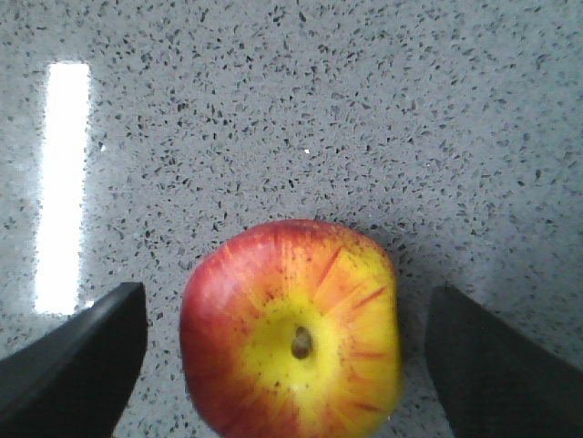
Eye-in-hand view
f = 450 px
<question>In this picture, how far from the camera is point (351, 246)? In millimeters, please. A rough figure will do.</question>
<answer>118 millimetres</answer>
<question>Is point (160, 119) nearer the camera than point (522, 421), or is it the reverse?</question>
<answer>point (522, 421)</answer>
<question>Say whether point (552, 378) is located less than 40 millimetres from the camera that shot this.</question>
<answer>no</answer>
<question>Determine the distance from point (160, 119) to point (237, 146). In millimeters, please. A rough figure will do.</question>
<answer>32 millimetres</answer>
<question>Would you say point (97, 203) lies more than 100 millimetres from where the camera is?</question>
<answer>yes</answer>
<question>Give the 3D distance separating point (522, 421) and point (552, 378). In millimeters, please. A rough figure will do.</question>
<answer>10 millimetres</answer>
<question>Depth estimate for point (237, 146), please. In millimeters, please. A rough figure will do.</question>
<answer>176 millimetres</answer>
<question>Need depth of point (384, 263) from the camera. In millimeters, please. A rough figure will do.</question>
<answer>119 millimetres</answer>
